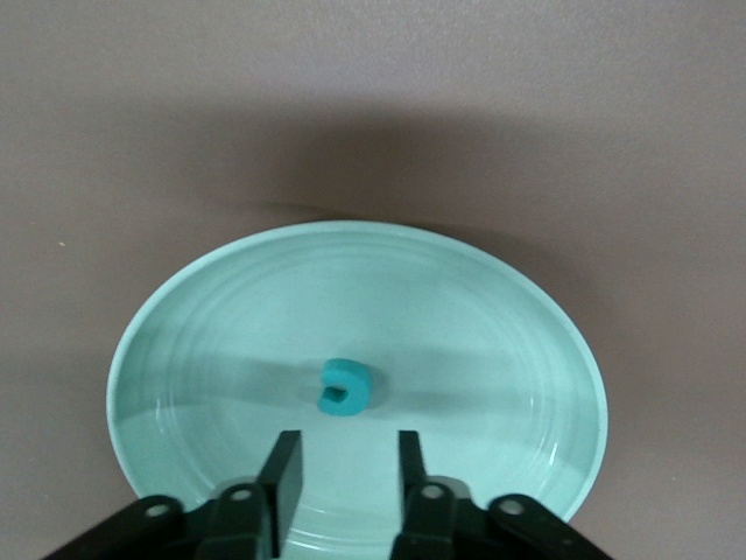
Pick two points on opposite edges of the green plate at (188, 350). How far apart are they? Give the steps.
True size ≈ 18.5 cm
Edges: (107, 390), (604, 390)
Apparent size = 604 − 107 = 497 px
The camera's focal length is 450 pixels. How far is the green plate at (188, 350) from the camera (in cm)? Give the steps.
Depth = focal length × true size ÷ apparent size = 450 × 18.5 ÷ 497 = 16.8 cm
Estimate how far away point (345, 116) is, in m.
0.151
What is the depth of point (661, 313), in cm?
18.0
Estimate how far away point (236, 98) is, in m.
0.149
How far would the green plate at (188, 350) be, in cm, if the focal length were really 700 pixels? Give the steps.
Depth = focal length × true size ÷ apparent size = 700 × 18.5 ÷ 497 = 26.1 cm
